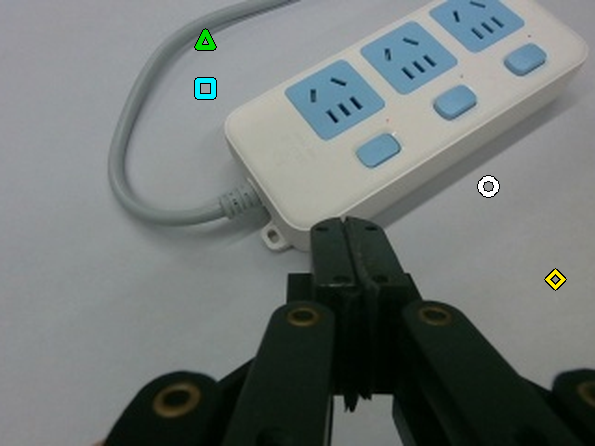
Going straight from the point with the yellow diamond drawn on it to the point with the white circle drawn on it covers 5 centimetres.
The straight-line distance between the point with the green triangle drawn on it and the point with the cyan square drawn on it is 4 centimetres.
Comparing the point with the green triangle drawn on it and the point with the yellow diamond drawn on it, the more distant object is the point with the green triangle drawn on it.
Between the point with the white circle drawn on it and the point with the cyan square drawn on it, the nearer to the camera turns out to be the point with the white circle drawn on it.
